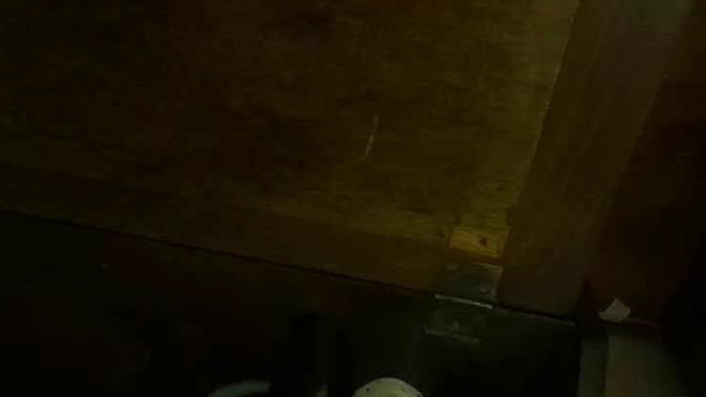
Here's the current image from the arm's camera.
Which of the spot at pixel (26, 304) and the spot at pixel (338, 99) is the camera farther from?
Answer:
The spot at pixel (26, 304)
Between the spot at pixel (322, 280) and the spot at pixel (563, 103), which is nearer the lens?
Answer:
The spot at pixel (563, 103)
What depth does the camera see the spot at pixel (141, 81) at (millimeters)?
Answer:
Roughly 456 millimetres
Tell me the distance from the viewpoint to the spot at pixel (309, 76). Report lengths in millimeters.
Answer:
Roughly 443 millimetres
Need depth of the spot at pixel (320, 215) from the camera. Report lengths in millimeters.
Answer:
Roughly 479 millimetres
